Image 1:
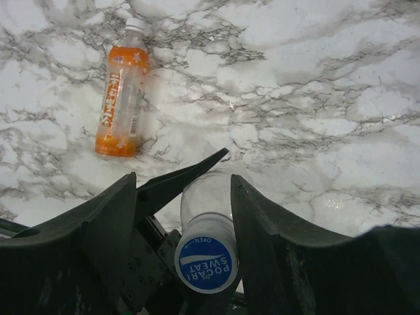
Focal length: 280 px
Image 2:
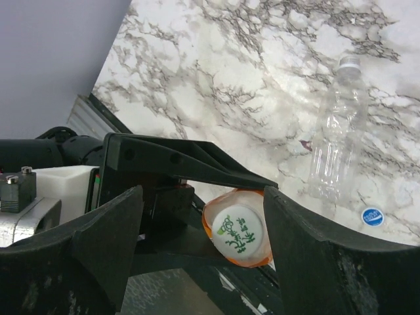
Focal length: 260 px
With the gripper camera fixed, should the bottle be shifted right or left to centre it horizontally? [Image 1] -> right
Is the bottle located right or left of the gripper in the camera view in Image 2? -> right
